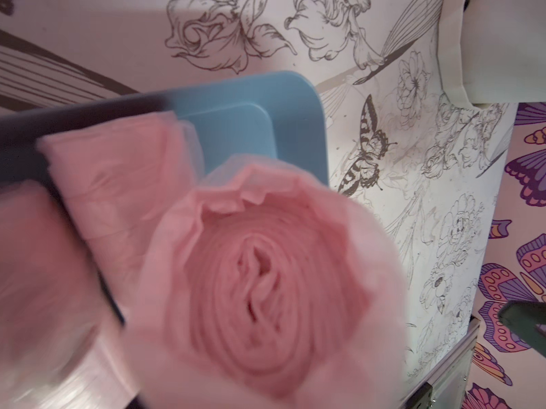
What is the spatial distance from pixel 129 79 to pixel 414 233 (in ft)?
1.100

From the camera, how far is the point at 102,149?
0.070m

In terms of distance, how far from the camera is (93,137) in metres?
0.069

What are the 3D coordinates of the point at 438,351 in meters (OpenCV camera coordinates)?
(0.319, 0.267, 0.478)

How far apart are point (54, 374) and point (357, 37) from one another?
0.824ft

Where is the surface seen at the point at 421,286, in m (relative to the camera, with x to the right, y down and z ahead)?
(0.219, 0.113, 0.362)

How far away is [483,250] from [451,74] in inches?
15.09

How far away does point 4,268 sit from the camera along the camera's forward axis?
6.2cm

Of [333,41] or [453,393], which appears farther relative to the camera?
[453,393]

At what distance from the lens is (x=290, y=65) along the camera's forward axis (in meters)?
0.155

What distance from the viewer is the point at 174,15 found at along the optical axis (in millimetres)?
112

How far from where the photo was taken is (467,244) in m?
0.423

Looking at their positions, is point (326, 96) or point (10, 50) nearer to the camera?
point (10, 50)

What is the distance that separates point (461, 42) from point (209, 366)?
1.036 ft

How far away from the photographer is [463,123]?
12.37 inches

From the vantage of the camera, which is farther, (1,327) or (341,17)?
(341,17)

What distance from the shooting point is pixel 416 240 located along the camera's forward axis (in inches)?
12.49
